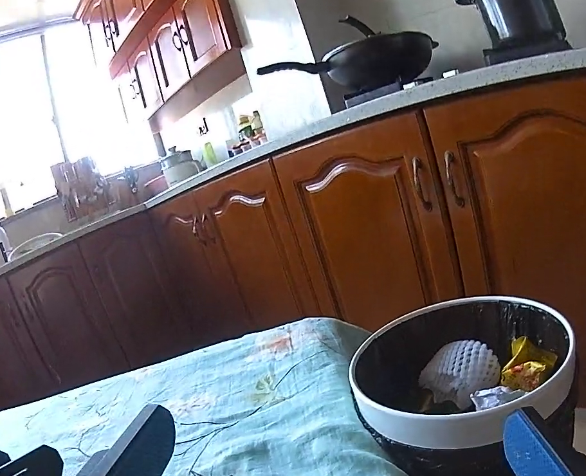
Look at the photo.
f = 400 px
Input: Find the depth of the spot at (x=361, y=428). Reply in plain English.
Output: In camera coordinates, the spot at (x=361, y=428) has a depth of 28.6 cm.
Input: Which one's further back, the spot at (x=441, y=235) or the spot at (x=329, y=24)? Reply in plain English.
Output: In terms of distance to the camera, between the spot at (x=441, y=235) and the spot at (x=329, y=24) the larger belongs to the spot at (x=329, y=24).
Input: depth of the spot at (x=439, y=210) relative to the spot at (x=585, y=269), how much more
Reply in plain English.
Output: Compared with the spot at (x=585, y=269), the spot at (x=439, y=210) is farther from the lens by 18.4 cm.
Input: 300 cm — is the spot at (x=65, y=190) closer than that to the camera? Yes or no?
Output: yes
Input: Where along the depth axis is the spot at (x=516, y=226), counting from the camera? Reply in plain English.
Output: The spot at (x=516, y=226) lies at roughly 68.7 cm from the camera.
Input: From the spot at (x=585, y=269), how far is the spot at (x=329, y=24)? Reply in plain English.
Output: The spot at (x=329, y=24) lies at a distance from the spot at (x=585, y=269) of about 115.8 cm.
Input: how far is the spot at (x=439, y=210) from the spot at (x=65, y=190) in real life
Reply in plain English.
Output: Measured point to point, the spot at (x=65, y=190) and the spot at (x=439, y=210) are 184.8 cm apart.
